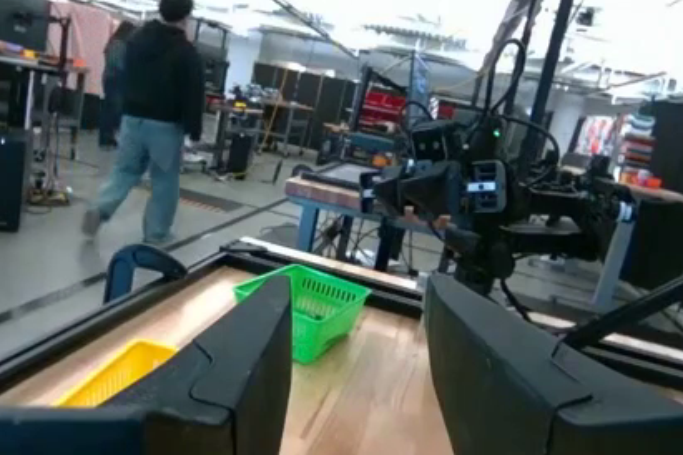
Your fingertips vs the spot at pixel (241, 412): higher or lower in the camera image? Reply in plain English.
In the camera image, the fingertips appear higher than the spot at pixel (241, 412).

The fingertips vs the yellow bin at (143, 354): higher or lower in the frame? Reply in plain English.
In the frame, the fingertips appear higher than the yellow bin at (143, 354).

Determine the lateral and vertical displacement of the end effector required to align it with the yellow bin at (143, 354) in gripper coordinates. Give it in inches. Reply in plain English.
In the gripper frame, pointing the fingers straight at the yellow bin at (143, 354) calls for a shift of 5.8 inches left and 7.7 inches down.

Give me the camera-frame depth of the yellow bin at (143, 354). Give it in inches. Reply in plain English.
Measured from the camera, the yellow bin is 16.7 inches away.

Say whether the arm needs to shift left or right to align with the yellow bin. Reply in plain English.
Relative to the gripper, the yellow bin is on the left.

